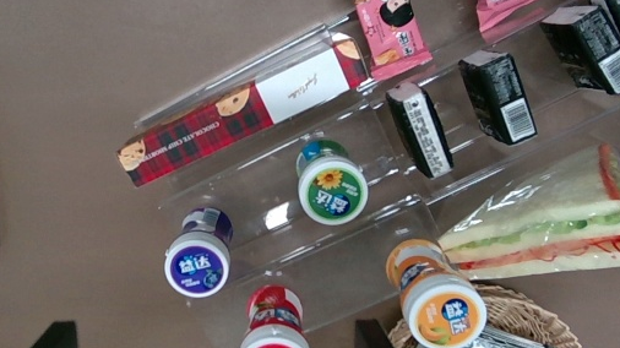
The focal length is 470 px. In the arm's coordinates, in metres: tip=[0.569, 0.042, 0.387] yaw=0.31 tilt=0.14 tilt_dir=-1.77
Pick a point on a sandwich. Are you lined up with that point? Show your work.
Sandwich: pixel (567, 217)
Going straight down, the gripper lands at: (265, 128)
Error right in the picture: about 0.209 m
Error up in the picture: about -0.027 m
Picture right, in the arm's axes = (cos(yaw), sin(yaw)) = (cos(0.31), sin(0.31)) = (0.952, 0.305)
Picture up, in the arm's axes = (-sin(yaw), cos(yaw)) = (-0.305, 0.952)
Move = error right * picture right + error up * picture up = 0.209 * (0.952, 0.305) + (-0.027) * (-0.305, 0.952) = (0.207, 0.038) m
Target = tip + move = (0.569, 0.042) + (0.207, 0.038) = (0.776, 0.080) m
Length of the move = sqrt(0.207^2 + 0.038^2) = 0.210 m
Lined up (within 0.02 m)? 0.210 >= 0.02, so no
